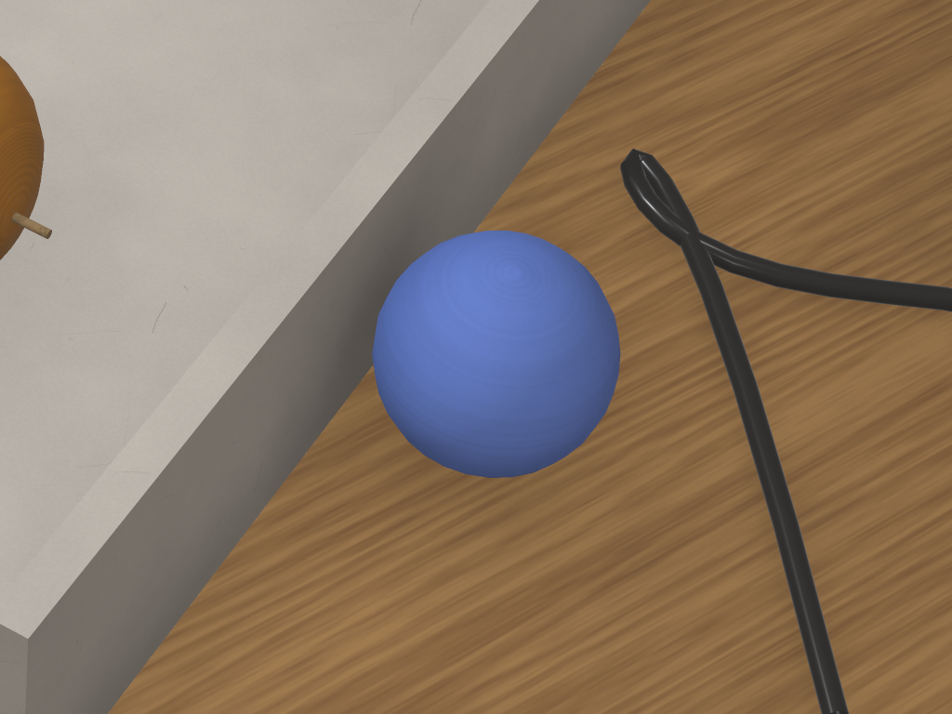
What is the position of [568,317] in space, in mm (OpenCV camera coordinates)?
(22, -9, 739)

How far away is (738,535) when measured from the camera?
30.56 inches

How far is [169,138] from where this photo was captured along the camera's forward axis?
0.83m

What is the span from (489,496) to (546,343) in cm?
5.6

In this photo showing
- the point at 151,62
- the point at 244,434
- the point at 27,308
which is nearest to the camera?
the point at 244,434

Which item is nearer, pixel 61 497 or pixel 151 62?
pixel 61 497

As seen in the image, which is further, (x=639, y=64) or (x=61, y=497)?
(x=639, y=64)

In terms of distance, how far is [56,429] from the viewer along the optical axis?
0.77m

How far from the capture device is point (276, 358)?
712 mm

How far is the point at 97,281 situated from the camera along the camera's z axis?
2.617ft

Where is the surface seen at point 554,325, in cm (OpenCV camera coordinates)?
(1.9, -0.7, 73.7)

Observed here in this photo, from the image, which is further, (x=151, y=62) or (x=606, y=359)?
(x=151, y=62)

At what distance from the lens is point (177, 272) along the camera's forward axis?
31.62 inches

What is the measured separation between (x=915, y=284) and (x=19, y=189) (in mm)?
243

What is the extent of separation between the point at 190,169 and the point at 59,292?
56mm

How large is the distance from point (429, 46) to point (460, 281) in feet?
0.48

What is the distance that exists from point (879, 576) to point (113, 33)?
10.31 inches

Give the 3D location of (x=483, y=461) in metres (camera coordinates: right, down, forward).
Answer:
(0.002, 0.025, 0.748)

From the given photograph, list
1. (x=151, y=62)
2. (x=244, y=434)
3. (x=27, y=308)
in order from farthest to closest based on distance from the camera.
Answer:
(x=151, y=62) > (x=27, y=308) > (x=244, y=434)

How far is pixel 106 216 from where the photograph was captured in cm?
81.2

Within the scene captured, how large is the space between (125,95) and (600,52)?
0.14 meters

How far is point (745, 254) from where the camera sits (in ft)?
2.72

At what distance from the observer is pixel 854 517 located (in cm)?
78.5
